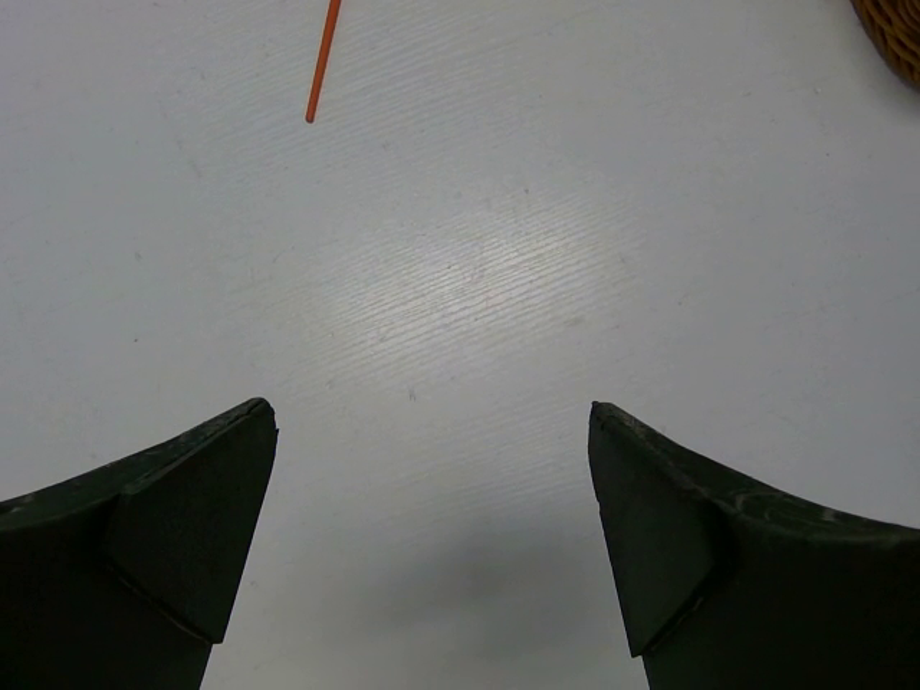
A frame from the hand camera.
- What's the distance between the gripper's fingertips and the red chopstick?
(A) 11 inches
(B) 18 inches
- (A)
